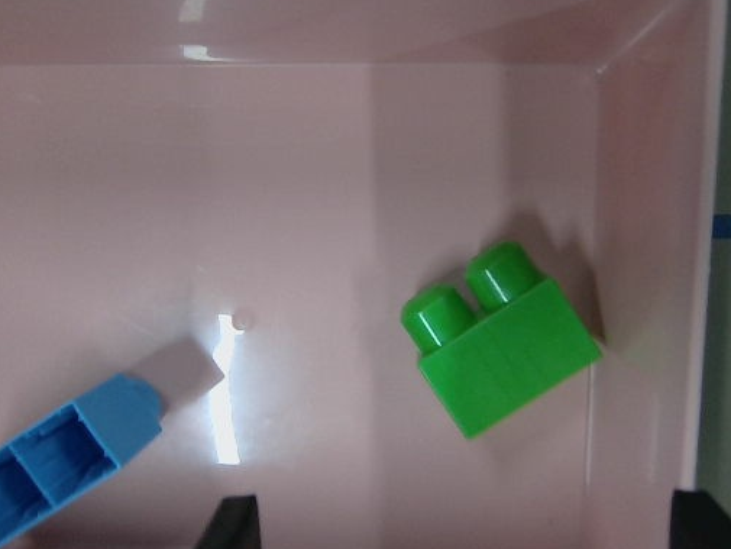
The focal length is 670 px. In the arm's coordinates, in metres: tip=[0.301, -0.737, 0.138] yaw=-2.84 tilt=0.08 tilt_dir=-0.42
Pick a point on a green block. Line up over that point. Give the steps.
Green block: at (497, 358)
Going straight down, the gripper lands at: (459, 401)
Error right in the image ≈ 0.016 m
Error up in the image ≈ 0.017 m
Image right, in the arm's axes = (cos(yaw), sin(yaw)) = (cos(-2.84), sin(-2.84)) = (-0.955, -0.297)
Image up, in the arm's axes = (-sin(yaw), cos(yaw)) = (0.297, -0.955)
Move = error right · image right + error up · image up = 0.016 · (-0.955, -0.297) + 0.017 · (0.297, -0.955) = (-0.010, -0.021) m
Target = tip + move = (0.301, -0.737) + (-0.010, -0.021) = (0.291, -0.758) m
Distance to move = √((-0.010)² + (-0.021)²) = 0.023 m
Lined up before moving (within 0.02 m)? 0.023 ≥ 0.02, so no
